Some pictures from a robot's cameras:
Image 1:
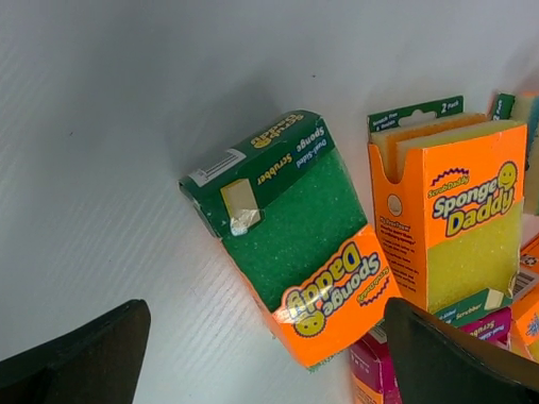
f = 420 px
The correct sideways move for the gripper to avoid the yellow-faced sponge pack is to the left.
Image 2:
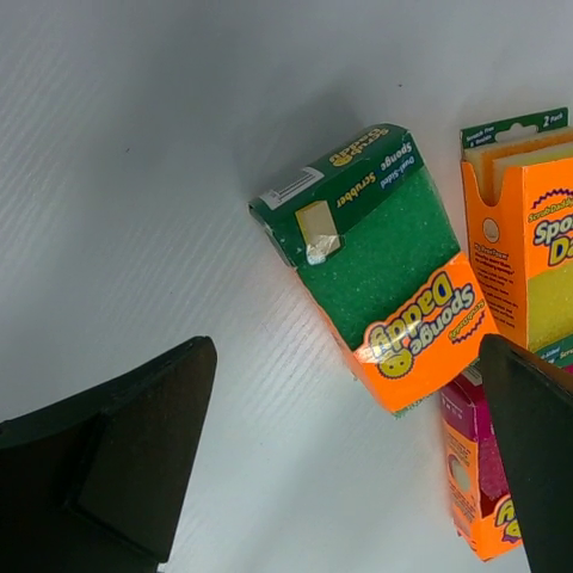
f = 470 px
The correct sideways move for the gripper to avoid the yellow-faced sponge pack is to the left.
